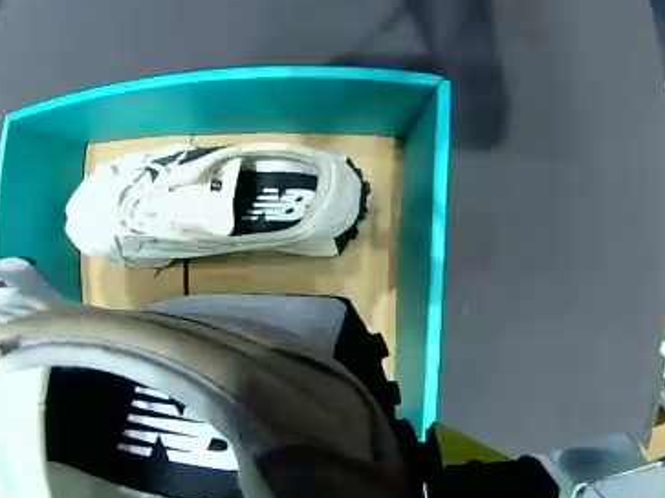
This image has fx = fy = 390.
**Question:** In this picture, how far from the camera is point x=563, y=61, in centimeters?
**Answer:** 34.7 cm

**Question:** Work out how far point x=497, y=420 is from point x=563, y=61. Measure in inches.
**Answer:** 16.5 in

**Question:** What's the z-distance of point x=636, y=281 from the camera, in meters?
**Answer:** 0.354 m

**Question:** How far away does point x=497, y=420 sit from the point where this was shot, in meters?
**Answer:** 0.368 m

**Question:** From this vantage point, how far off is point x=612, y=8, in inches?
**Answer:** 13.2 in

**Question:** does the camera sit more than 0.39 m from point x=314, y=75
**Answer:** Nope

